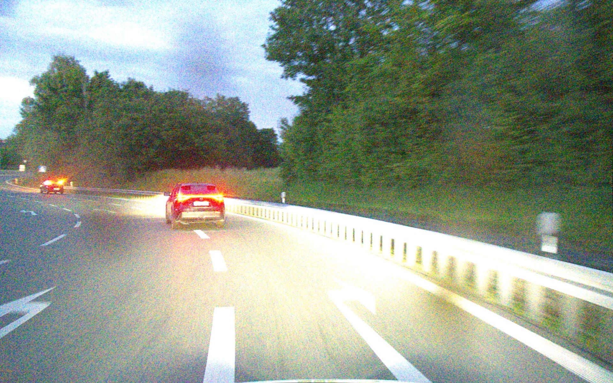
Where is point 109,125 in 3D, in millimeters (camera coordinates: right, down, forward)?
(-22597, -6754, 57824)

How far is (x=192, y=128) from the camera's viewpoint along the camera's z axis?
58.0 metres

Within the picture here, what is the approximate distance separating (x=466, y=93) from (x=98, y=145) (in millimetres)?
54004

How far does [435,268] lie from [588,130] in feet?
14.1

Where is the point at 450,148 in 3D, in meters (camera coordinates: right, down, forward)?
(4.10, -1.12, 15.25)

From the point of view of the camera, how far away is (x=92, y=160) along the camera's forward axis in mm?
61271

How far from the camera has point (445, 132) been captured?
619 inches

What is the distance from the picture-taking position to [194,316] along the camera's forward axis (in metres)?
6.29

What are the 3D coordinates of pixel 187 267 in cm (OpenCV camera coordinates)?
(-242, 146, 1001)

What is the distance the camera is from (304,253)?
11.9 meters

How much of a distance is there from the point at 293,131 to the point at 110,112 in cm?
4284

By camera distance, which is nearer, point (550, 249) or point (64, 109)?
point (550, 249)

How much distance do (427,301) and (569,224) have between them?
325 centimetres

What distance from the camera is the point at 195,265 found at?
405 inches

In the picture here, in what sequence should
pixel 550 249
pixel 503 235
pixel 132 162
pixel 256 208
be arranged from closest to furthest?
pixel 550 249, pixel 503 235, pixel 256 208, pixel 132 162

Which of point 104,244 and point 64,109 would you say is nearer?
point 104,244

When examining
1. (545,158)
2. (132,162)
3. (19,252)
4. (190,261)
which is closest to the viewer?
(190,261)

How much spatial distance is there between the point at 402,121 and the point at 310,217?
4441 mm

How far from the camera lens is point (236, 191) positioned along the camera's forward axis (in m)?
33.3

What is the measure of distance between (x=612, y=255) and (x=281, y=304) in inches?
171

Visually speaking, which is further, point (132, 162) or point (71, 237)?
point (132, 162)

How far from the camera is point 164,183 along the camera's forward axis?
158 feet

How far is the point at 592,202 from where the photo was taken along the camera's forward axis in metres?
9.40
